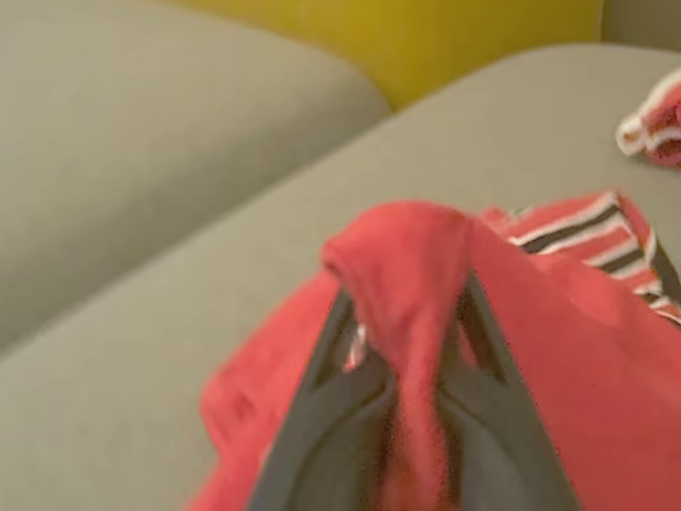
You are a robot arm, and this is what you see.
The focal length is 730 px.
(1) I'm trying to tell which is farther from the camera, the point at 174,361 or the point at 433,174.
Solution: point at 433,174
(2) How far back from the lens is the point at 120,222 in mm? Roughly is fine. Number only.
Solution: 508
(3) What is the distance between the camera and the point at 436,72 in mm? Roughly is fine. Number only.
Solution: 684
